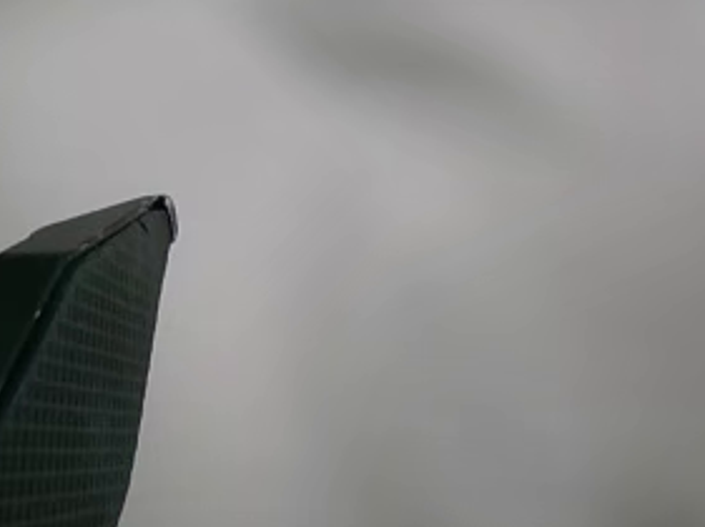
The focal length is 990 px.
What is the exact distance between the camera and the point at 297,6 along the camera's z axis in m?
0.232

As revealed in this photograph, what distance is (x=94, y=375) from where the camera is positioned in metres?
0.082

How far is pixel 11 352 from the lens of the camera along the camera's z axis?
7.0cm

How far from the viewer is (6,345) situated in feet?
0.232

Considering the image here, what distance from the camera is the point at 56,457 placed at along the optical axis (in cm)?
7.4
